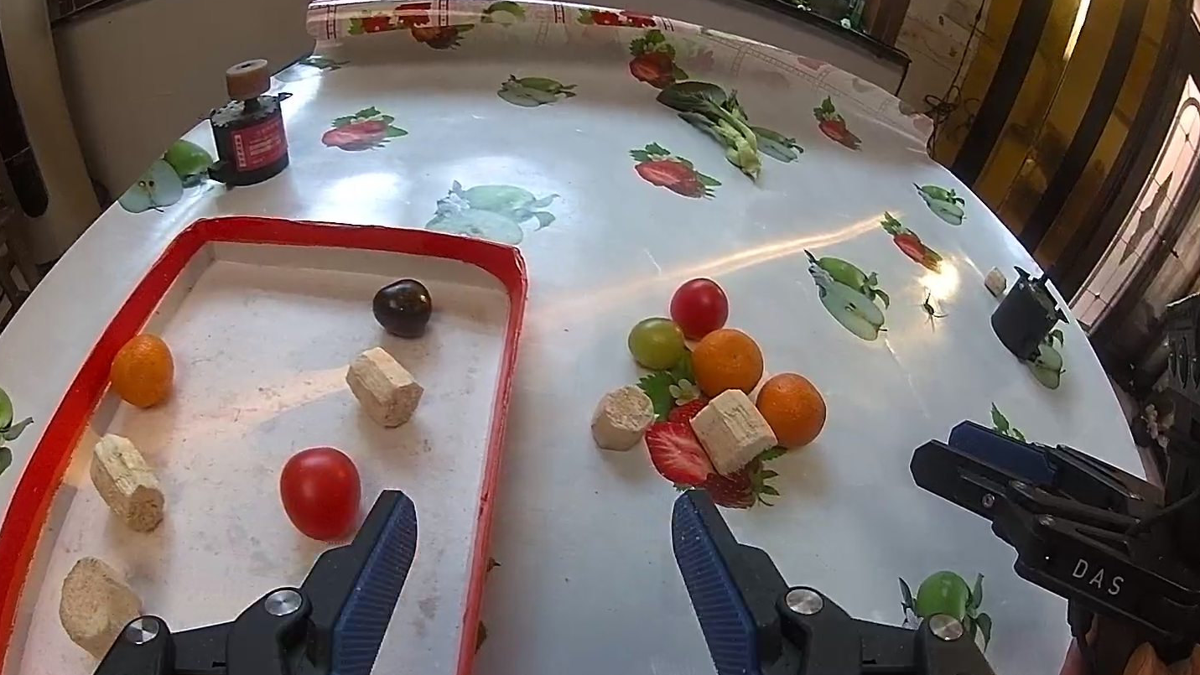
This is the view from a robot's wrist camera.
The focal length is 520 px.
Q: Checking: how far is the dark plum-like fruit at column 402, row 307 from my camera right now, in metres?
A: 0.240
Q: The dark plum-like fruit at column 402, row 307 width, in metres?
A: 0.029
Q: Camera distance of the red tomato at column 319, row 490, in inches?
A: 6.6
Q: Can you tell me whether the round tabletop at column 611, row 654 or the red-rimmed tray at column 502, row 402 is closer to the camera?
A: round tabletop
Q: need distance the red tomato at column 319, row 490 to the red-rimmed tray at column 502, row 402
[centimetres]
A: 8.7
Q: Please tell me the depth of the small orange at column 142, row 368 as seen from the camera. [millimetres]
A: 188
